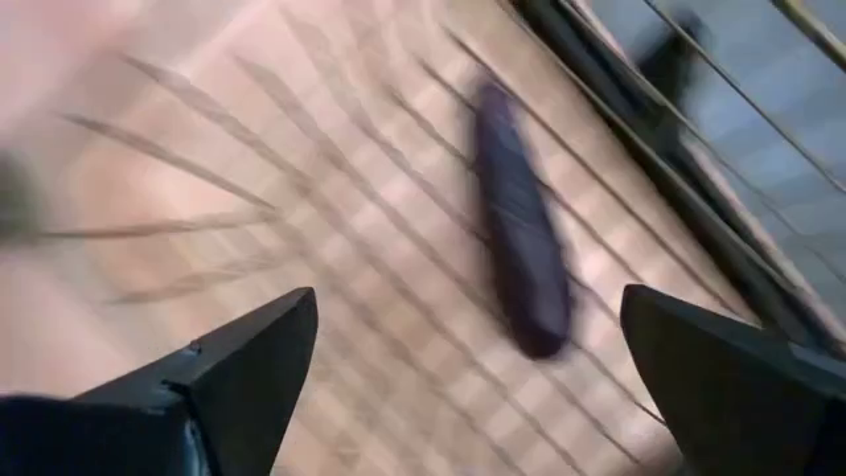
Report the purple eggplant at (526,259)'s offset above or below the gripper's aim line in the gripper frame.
29 mm down.
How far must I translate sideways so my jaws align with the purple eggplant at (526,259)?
42 mm to the right.
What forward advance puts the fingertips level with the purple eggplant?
100 mm.
